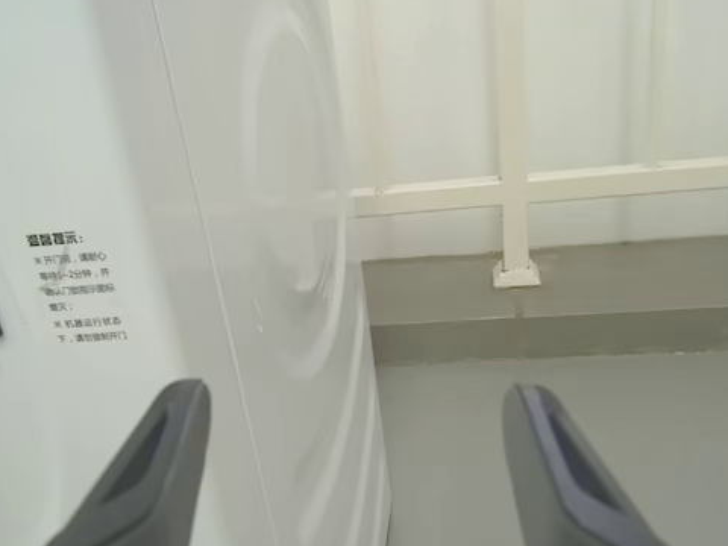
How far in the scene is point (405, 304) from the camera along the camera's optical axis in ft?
3.786

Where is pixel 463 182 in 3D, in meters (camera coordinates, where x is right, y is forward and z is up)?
(0.142, 1.100, 0.129)

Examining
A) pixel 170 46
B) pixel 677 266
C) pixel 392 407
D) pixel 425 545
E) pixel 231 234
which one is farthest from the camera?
pixel 677 266

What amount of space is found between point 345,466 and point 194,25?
372 millimetres

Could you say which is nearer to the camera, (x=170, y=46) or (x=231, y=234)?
(x=170, y=46)

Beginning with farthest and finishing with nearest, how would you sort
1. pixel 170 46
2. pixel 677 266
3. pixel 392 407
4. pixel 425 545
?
1. pixel 677 266
2. pixel 392 407
3. pixel 425 545
4. pixel 170 46

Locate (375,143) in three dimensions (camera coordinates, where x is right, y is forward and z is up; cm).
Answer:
(1.4, 111.8, 19.0)

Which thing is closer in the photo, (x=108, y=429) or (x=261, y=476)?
(x=108, y=429)

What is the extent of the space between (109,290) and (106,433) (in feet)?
0.222

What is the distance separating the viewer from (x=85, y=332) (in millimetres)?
282

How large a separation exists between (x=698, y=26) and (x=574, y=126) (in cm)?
20.8

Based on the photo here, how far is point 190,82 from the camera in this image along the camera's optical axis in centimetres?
30.3

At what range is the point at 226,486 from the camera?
314 mm

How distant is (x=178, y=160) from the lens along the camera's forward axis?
0.289m

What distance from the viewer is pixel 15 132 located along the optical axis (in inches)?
9.86

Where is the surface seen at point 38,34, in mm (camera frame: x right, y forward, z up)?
(-105, 236, 77)

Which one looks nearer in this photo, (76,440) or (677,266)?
(76,440)

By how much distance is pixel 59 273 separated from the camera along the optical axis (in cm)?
27.2

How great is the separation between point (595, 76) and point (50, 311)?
0.974 m

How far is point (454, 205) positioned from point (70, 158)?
0.883 meters

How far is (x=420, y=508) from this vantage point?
831 mm

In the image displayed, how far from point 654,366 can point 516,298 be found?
0.702ft

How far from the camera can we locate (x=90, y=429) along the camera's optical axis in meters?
0.303
